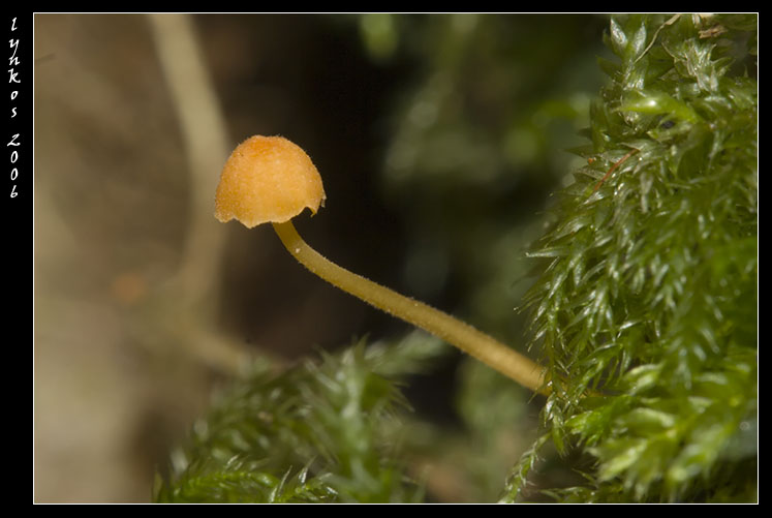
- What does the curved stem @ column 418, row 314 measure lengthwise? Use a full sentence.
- Tip to tip, the curved stem @ column 418, row 314 measures about 1.1 inches.
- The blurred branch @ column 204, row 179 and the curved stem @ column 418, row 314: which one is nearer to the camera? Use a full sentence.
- Of the blurred branch @ column 204, row 179 and the curved stem @ column 418, row 314, the lower depth value goes to the curved stem.
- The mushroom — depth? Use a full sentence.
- The distance between the lens and the mushroom is 3.4 inches.
